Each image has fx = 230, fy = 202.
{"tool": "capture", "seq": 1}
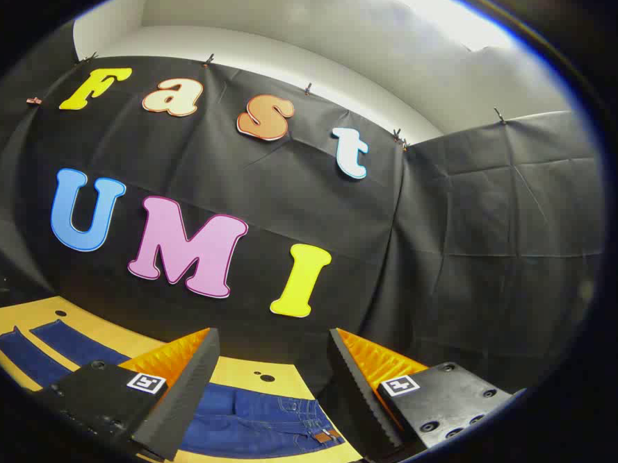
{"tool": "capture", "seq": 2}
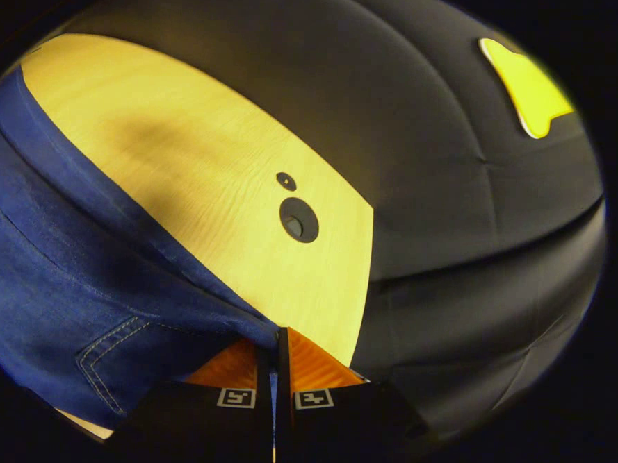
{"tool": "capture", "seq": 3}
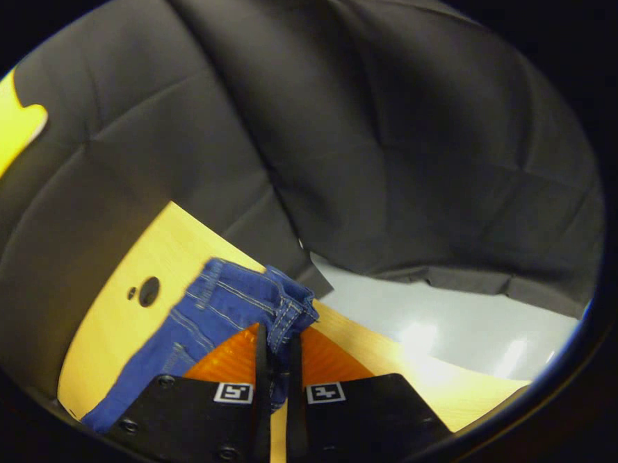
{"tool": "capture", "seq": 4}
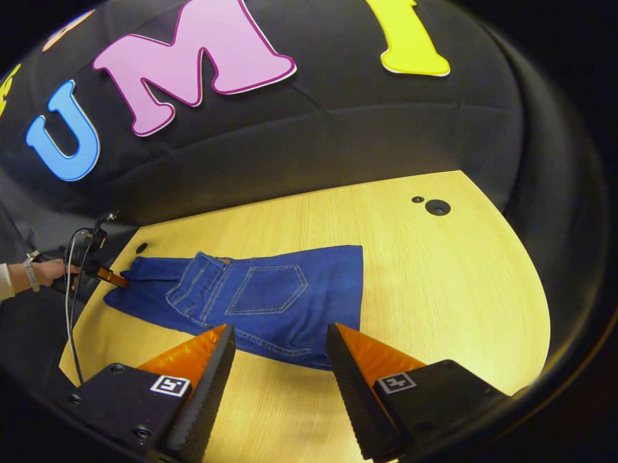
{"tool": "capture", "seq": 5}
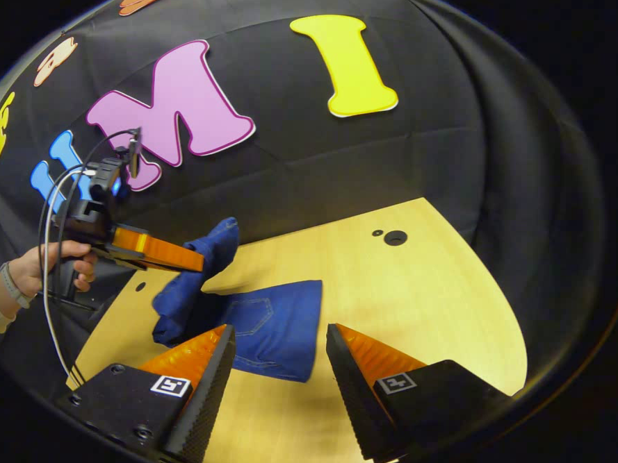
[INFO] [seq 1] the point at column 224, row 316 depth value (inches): 24.7
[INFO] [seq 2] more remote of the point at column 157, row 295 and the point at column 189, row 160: point at column 189, row 160
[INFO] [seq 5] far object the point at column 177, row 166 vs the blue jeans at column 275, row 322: point at column 177, row 166
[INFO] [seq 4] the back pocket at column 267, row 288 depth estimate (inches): 13.1
